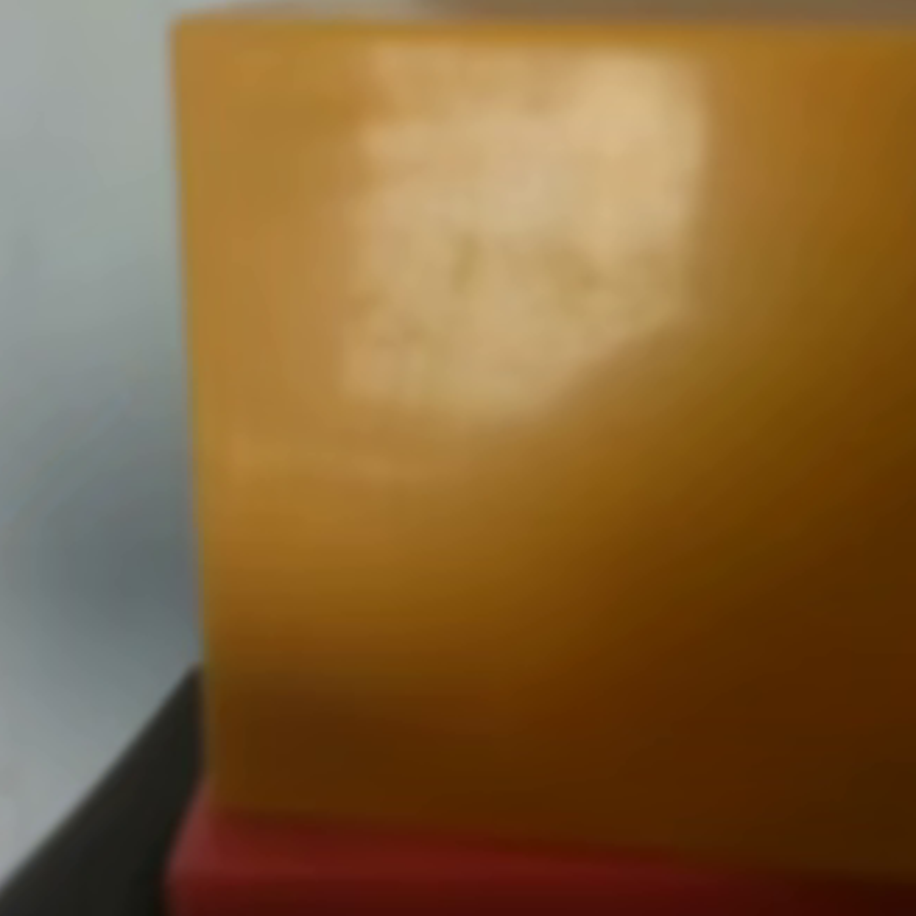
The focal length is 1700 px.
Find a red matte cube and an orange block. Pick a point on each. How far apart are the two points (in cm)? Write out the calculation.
Red matte cube: pixel (280, 897), depth ≈ 8.4 cm
Orange block: pixel (635, 303), depth ≈ 7.7 cm
Offset across the image ≈ 3.4 cm
Depth offset = 8.4 - 7.7 = 0.7 cm
Straight-line distance = √(offset across the image² + depth offset²) = √(3.4² + 0.7²) = 3.5 cm
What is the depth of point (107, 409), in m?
0.13
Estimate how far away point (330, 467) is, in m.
0.08
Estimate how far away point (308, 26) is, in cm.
7.6
